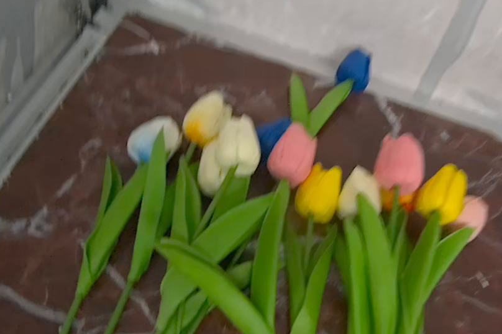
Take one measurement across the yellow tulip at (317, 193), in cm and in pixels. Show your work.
Actual size ≈ 3.8 cm
Edge pixels: (312, 217), (324, 169)
Apparent size = √((324 − 312)² + (217 − 169)²) = 49 px
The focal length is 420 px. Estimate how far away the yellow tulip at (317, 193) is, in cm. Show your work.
Depth = focal length × actual size / apparent size = 420 × 3.8 / 49 = 32.6 cm
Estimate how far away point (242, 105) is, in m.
0.41
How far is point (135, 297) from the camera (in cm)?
30.2
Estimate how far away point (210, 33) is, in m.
0.45
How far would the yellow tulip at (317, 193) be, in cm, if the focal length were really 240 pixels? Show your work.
Depth = focal length × actual size / apparent size = 240 × 3.8 / 49 = 18.6 cm
